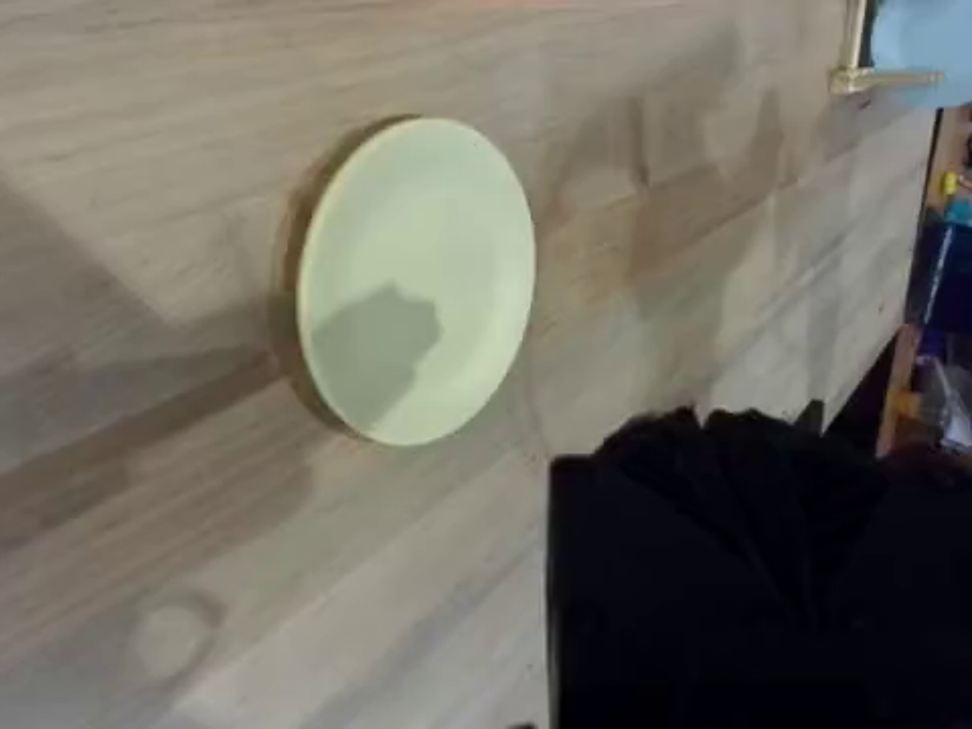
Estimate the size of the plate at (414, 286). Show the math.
Real size ≈ 11.4 cm
Edges: (415, 120), (415, 444)
Size in pixels = 444 - 120 = 324 px
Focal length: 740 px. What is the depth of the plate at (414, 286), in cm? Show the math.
Depth = focal length × real size / size in pixels = 740 × 11.4 / 324 = 26.0 cm
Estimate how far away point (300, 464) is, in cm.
24.1
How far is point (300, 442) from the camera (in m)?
0.240
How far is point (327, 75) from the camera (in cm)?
21.9
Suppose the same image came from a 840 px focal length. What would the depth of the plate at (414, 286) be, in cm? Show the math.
Depth = focal length × real size / size in pixels = 840 × 11.4 / 324 = 29.6 cm
